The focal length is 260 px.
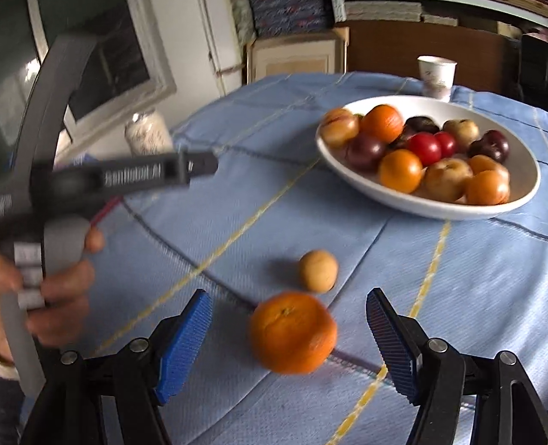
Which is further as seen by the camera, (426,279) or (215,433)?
(426,279)

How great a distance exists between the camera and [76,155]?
963 mm

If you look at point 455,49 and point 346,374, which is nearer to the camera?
point 346,374

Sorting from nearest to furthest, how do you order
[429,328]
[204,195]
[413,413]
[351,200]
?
[413,413] < [429,328] < [351,200] < [204,195]

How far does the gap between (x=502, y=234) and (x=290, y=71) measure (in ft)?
4.694

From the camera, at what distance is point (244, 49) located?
1419 millimetres

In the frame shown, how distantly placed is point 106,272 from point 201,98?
1.419 metres

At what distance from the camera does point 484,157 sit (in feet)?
0.577

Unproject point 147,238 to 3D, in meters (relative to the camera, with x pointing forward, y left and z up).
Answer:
(0.259, 0.135, -0.017)

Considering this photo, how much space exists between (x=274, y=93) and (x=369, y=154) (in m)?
0.402

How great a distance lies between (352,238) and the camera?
202mm

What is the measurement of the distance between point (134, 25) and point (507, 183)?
159.5 centimetres

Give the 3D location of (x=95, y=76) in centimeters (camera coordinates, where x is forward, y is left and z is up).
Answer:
(97.1, 92.9, 74.2)

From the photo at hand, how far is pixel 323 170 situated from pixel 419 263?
0.148 m

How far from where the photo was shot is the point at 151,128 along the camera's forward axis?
33.0 centimetres

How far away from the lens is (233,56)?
1.411 metres

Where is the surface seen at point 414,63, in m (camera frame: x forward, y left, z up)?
(0.950, -0.649, 0.755)

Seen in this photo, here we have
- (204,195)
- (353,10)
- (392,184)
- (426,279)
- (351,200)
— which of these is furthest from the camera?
(353,10)

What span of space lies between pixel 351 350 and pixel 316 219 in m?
0.117

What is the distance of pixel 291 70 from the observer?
129.9cm

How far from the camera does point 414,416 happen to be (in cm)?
9.8

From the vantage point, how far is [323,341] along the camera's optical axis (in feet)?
0.392

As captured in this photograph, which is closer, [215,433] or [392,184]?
[215,433]
